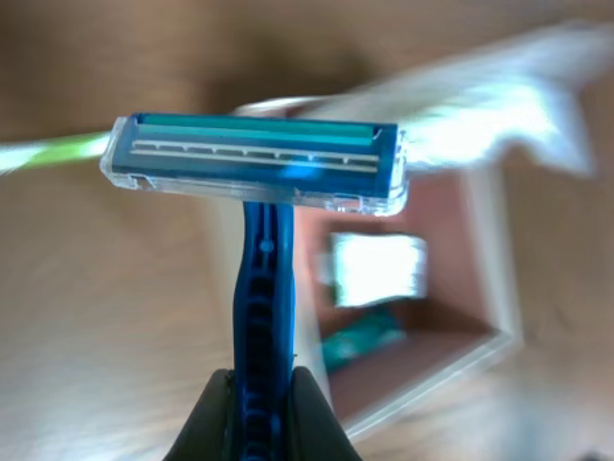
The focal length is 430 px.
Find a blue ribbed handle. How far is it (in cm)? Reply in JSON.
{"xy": [264, 295], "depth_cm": 8.3}
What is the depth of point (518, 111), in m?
0.231
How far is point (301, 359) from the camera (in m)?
0.321
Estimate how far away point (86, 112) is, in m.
0.272
